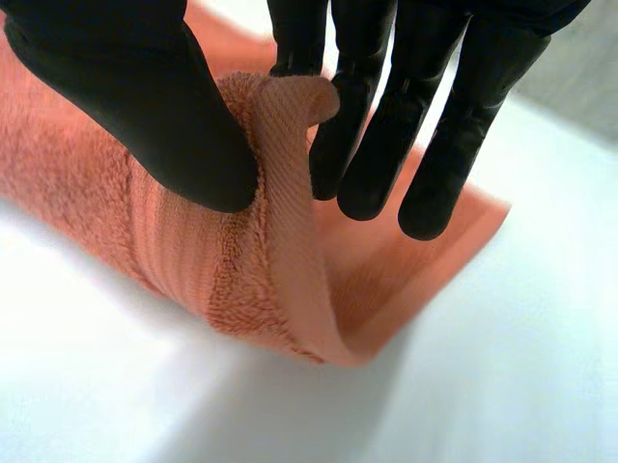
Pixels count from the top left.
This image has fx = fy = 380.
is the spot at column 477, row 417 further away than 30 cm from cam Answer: no
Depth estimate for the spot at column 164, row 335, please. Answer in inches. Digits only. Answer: 7
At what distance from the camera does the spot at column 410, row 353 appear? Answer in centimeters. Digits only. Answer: 20
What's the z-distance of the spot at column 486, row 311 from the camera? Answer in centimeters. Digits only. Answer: 24
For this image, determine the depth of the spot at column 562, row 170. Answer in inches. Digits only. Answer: 17
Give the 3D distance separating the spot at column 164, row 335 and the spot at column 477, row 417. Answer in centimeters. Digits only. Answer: 16
